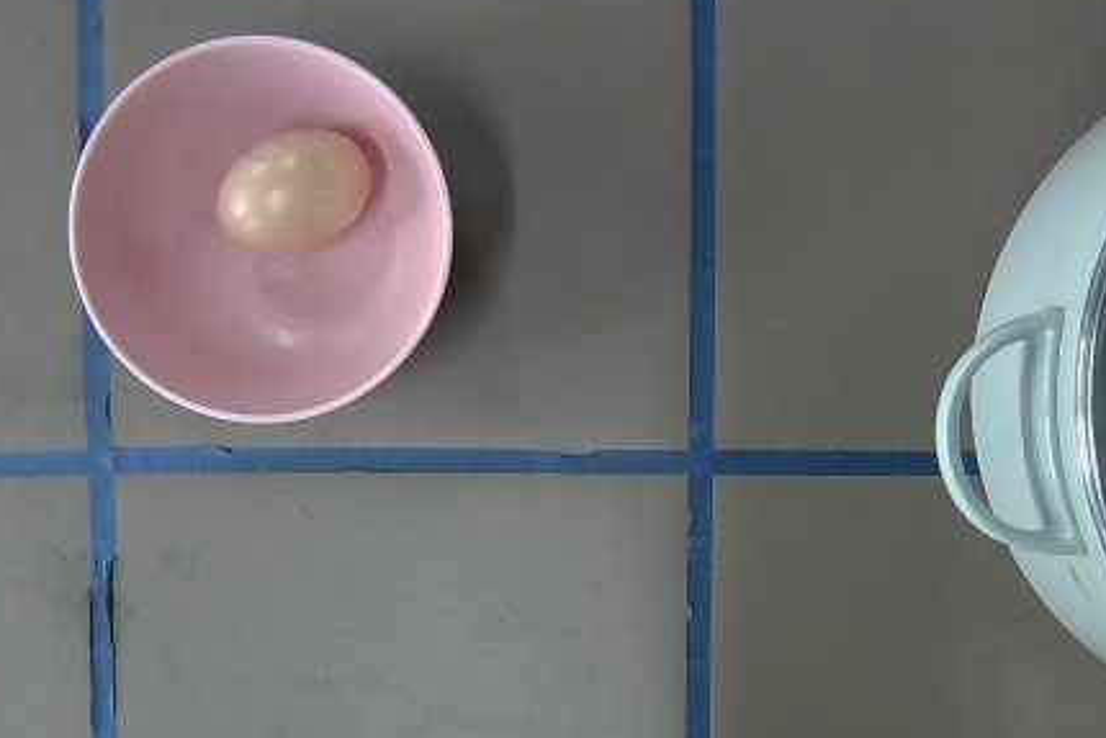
Is a small cleared corner of the counter enough for the tan-orange oval egg at (x=299, y=186) if it's enough for the pink bowl at (x=232, y=330)? -> Yes
Scanned at equal distance, which of the pink bowl at (x=232, y=330) or the tan-orange oval egg at (x=299, y=186) would fill fewer pixels of a time-of-flight sensor's image? -> The tan-orange oval egg
